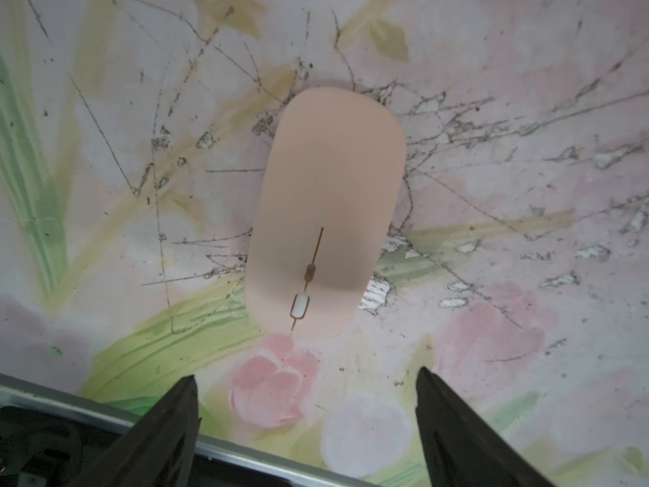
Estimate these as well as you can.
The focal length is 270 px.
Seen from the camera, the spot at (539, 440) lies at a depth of nineteen centimetres.
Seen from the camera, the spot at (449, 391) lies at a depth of nine centimetres.
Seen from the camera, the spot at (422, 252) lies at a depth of fourteen centimetres.
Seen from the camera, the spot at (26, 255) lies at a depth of thirteen centimetres.
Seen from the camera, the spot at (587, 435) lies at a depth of nineteen centimetres.
